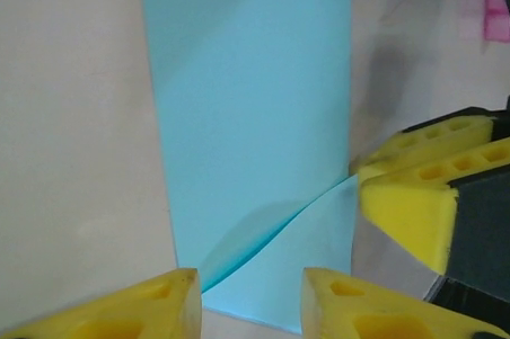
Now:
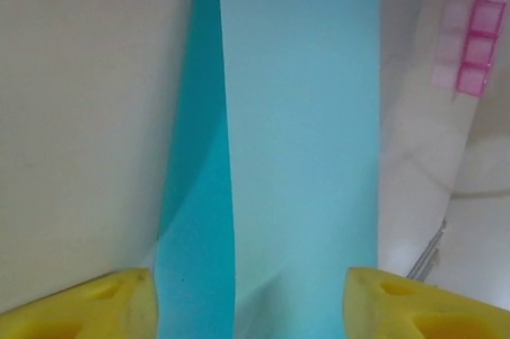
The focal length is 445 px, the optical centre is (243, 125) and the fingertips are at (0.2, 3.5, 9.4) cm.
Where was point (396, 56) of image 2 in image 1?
[414, 17]
